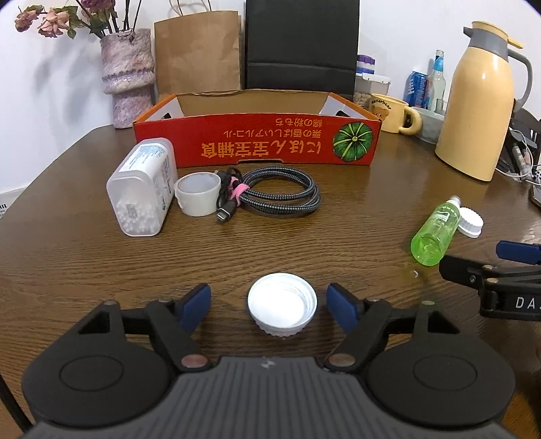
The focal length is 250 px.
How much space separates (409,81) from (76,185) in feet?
2.880

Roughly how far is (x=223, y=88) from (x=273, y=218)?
43.1 cm

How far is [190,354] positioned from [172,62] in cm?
62.0

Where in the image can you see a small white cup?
[198,193]

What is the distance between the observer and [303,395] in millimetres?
47

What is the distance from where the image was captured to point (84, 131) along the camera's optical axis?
22.30 inches

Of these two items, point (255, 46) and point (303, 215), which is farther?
point (255, 46)

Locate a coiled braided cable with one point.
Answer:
(280, 196)

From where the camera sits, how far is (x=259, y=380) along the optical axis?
0.052 m

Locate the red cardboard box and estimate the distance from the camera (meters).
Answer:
[257, 141], 0.302 meters

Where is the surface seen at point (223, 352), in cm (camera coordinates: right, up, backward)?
(-2.7, -7.5, -13.4)

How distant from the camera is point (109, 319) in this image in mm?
79

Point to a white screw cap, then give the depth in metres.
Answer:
(282, 309), 0.141 metres

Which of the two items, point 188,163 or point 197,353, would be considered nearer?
point 197,353

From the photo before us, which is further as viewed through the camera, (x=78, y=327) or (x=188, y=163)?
(x=188, y=163)

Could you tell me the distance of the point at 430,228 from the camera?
184mm

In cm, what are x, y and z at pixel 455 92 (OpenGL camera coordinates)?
(34.5, 24.6, -32.0)

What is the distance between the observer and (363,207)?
0.839ft

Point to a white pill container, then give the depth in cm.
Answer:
(141, 187), 17.7 cm

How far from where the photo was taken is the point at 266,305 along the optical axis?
14.3cm

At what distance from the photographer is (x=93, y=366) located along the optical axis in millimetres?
47

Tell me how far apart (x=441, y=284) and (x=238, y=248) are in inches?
6.88
